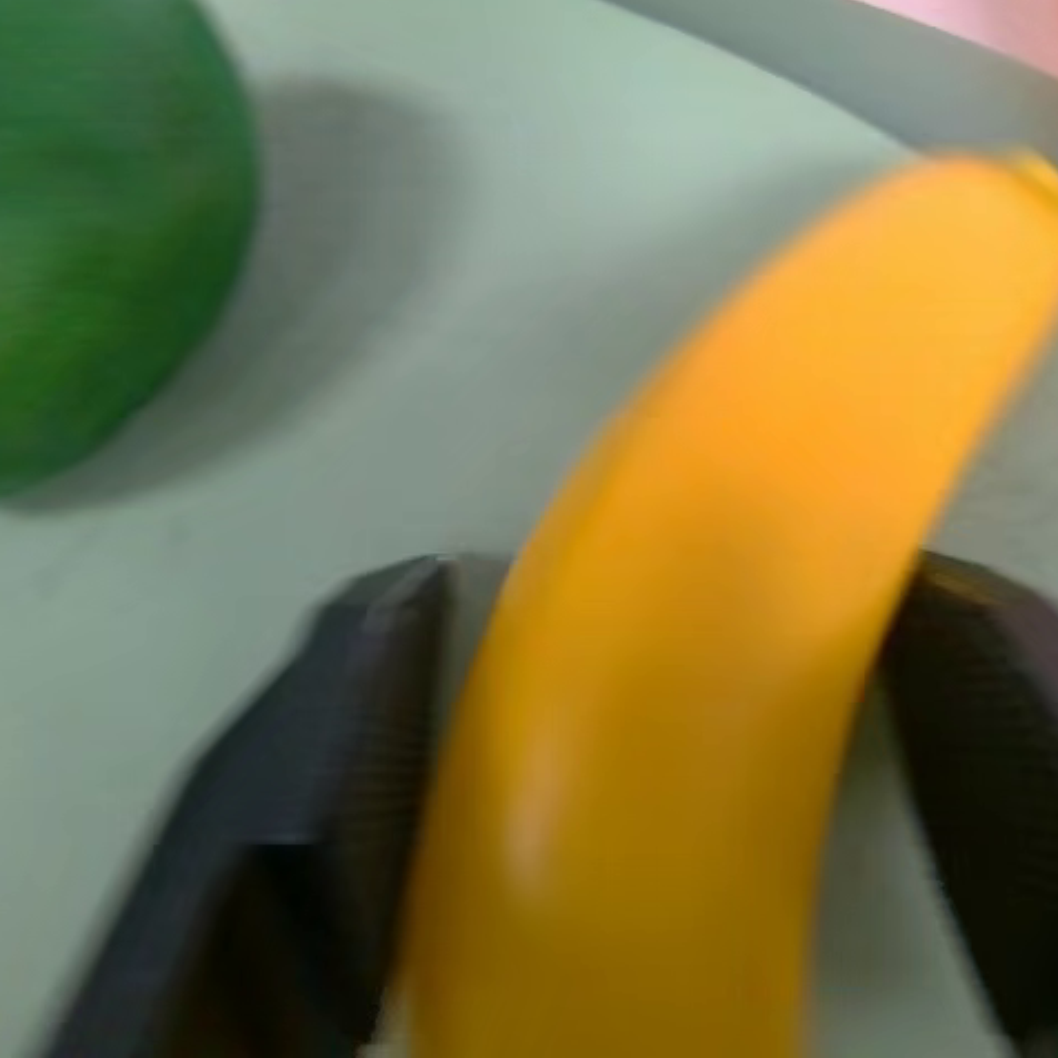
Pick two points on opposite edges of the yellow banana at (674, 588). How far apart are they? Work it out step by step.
Actual span: about 3.3 cm
Opposite edges: (534, 537), (870, 660)
Span in the image = sqrt((870 - 534)^2 + (660 - 537)^2) = 358 px
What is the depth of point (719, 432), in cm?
8.3
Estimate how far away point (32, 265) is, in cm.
8.0
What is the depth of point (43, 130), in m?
0.078
